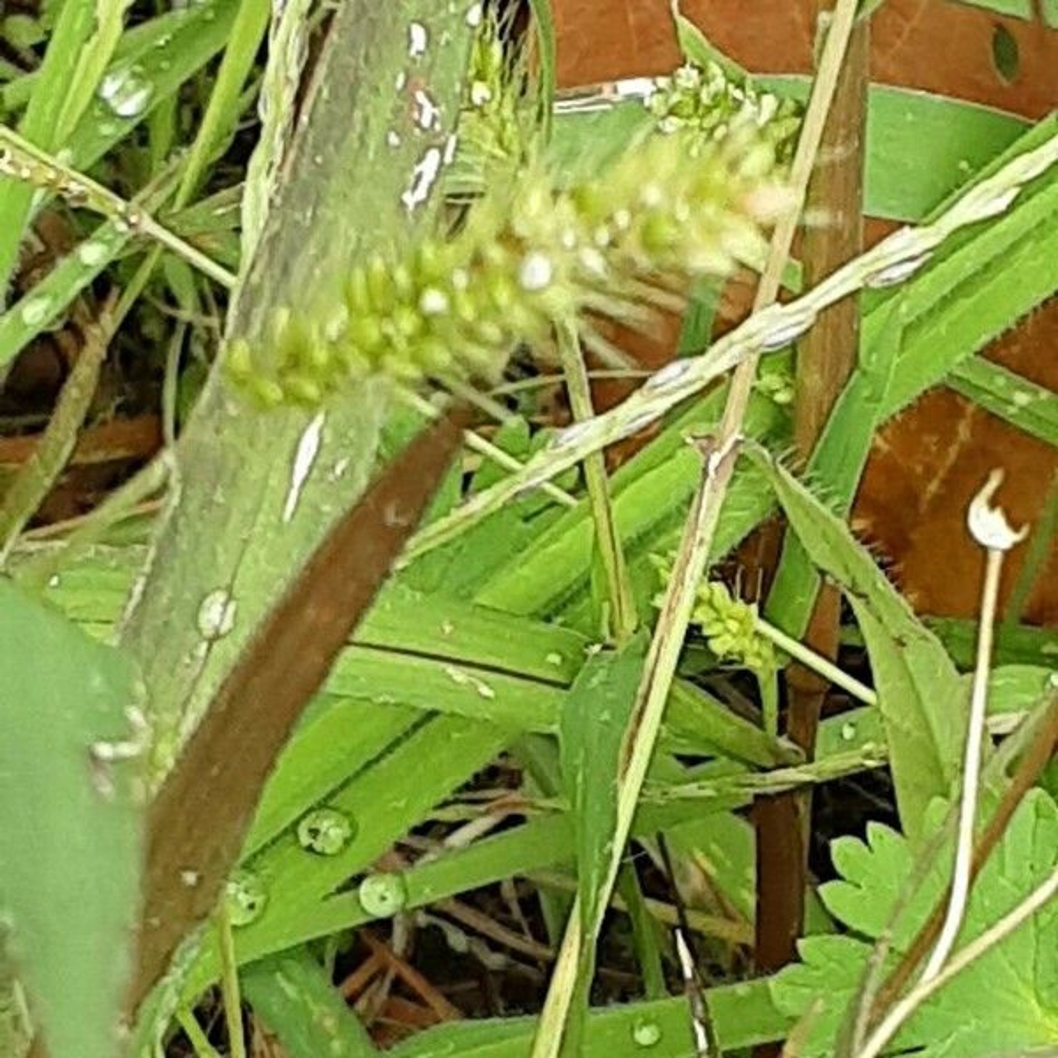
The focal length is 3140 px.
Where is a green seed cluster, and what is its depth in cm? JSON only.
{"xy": [522, 272], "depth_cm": 20.3}
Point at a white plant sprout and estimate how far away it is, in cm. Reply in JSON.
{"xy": [995, 552], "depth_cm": 27.8}
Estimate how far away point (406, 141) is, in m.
0.26
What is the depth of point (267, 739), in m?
0.23
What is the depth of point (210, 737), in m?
0.23
